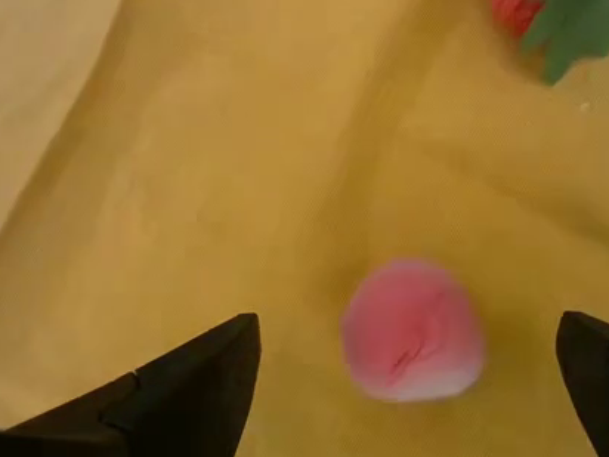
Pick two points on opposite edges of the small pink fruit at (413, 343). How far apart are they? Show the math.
Physical size ≈ 3.1 cm
Edges: (399, 261), (423, 399)
Size in pixels = √((423 - 399)² + (399 - 261)²) = 140 px
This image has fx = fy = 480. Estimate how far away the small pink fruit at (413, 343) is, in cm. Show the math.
Depth = focal length × physical size / size in pixels = 480 × 3.1 / 140 = 10.6 cm
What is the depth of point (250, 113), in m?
0.13
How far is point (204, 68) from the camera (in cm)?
13.3
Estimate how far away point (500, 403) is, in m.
0.11
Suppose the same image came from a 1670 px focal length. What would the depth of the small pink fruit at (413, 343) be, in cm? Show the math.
Depth = focal length × physical size / size in pixels = 1670 × 3.1 / 140 = 37.0 cm
